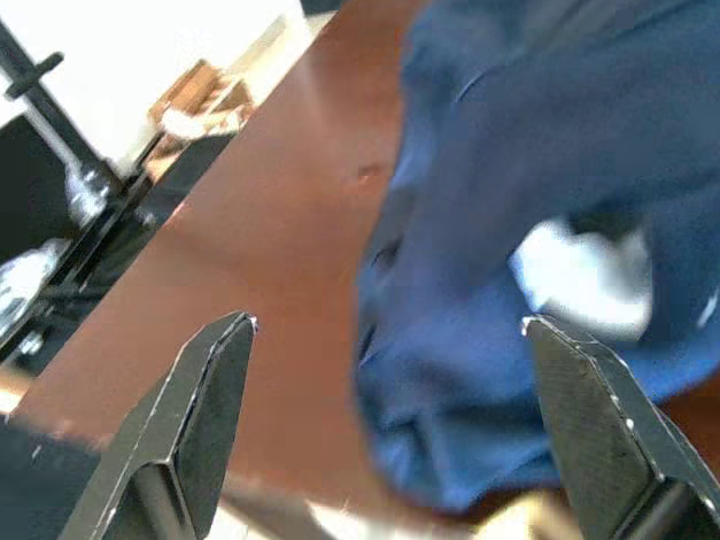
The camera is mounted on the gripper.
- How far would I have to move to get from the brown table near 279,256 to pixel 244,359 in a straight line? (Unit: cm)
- approx 20.6 cm
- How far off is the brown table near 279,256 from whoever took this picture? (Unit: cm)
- The depth is 30.4 cm.
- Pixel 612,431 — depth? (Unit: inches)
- I'd estimate 2.9 in.
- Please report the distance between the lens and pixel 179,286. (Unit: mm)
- Around 319 mm.
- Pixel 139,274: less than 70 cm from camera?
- yes
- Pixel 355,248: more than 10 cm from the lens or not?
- yes
